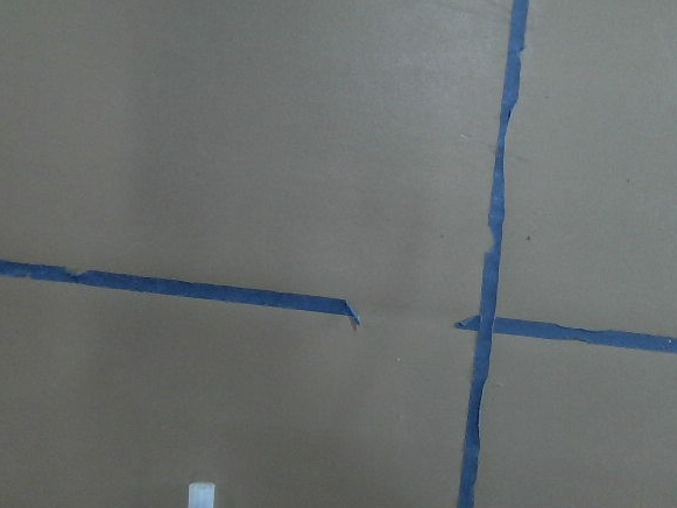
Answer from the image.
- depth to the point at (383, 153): 34.9 cm.
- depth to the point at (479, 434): 33.9 cm.
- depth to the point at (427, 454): 33.8 cm.
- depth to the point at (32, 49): 35.2 cm.
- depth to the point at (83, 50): 35.2 cm.
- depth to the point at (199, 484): 33.5 cm.
